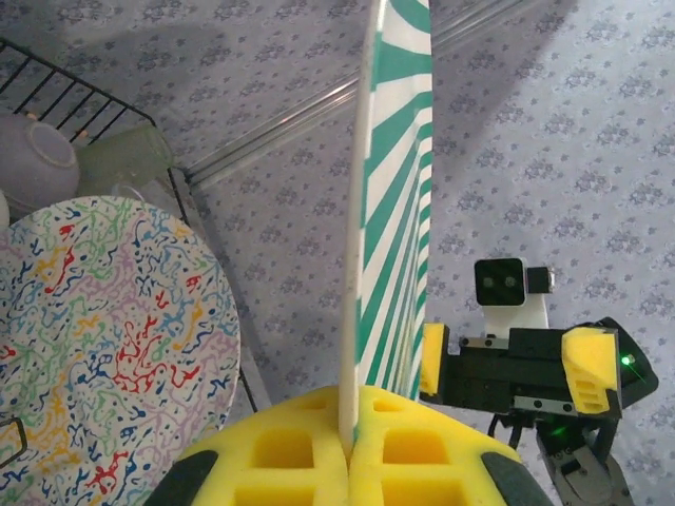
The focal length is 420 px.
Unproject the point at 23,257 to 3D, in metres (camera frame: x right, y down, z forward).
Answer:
(-0.267, 0.003, 0.342)

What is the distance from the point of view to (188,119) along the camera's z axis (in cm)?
72.4

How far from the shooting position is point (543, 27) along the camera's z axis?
74.1cm

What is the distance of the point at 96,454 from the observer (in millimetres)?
308

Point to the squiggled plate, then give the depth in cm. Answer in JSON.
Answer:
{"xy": [105, 348], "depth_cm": 32.3}

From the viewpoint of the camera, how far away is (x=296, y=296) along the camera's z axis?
2.793 feet

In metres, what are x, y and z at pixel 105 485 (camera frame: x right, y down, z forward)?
(-0.175, 0.171, 0.302)

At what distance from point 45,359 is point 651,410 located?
0.852 meters

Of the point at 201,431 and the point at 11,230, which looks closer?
the point at 201,431

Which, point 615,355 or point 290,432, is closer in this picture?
point 290,432

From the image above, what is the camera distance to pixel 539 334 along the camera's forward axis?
321 millimetres

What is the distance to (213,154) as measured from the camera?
2.848 ft

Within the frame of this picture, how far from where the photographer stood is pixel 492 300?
355mm

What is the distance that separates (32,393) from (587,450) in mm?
462

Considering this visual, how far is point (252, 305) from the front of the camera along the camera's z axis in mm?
876

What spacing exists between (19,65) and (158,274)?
0.362 meters

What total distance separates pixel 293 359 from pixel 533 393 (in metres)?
0.595

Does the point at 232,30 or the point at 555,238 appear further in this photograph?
the point at 555,238
